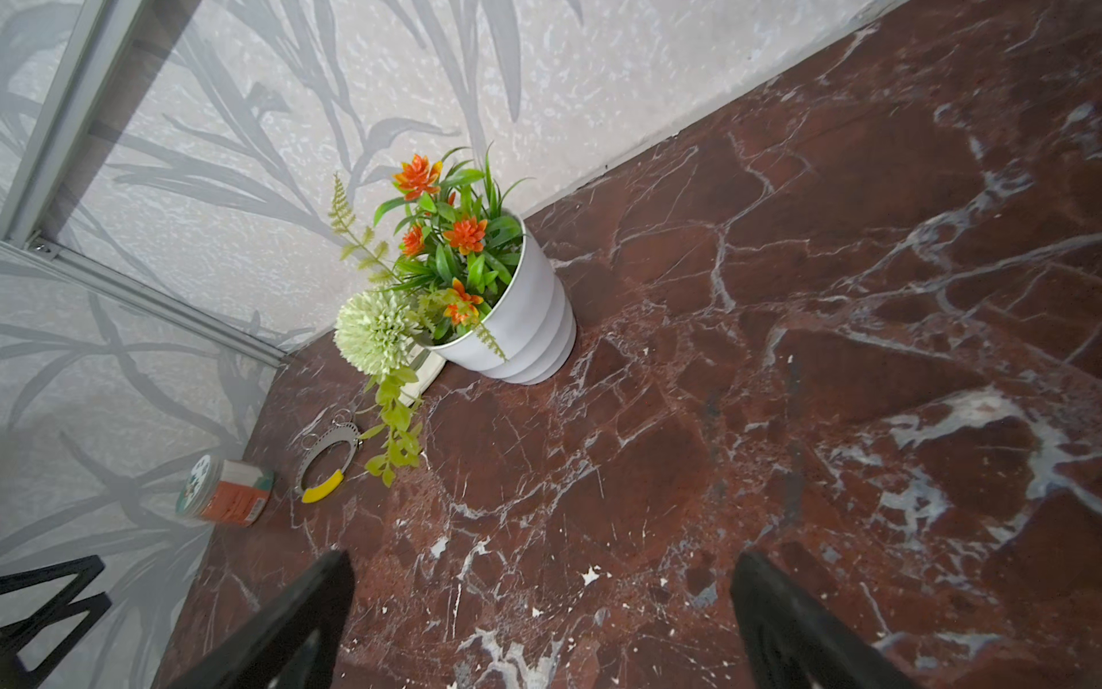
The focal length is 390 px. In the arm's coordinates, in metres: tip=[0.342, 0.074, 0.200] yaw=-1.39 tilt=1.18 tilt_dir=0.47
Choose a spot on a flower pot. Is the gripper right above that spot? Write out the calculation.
Flower pot: pixel (530, 324)
Where the gripper would land: (720, 610)
Gap right in the image: about -0.076 m
Gap up in the image: about 0.176 m
Image right, in the arm's axes = (cos(yaw), sin(yaw)) = (cos(-1.39), sin(-1.39)) = (0.180, -0.984)
Image up, in the arm's axes = (-sin(yaw), cos(yaw)) = (0.984, 0.180)
Move = gap right * image right + gap up * image up = -0.076 * (0.180, -0.984) + 0.176 * (0.984, 0.180) = (0.160, 0.106) m
Goal = tip + move = (0.342, 0.074) + (0.160, 0.106) = (0.502, 0.180) m
Length of the move = sqrt(0.160^2 + 0.106^2) = 0.192 m
Lined up (within 0.02 m)? 0.192 >= 0.02, so no
